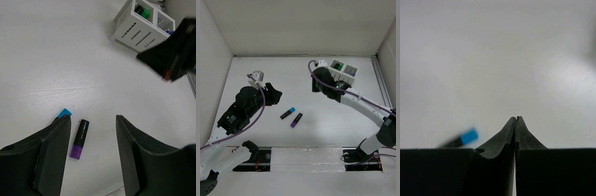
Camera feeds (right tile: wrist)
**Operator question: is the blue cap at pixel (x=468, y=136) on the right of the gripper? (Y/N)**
N.

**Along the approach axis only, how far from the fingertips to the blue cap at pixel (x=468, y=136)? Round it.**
Approximately 8 cm.

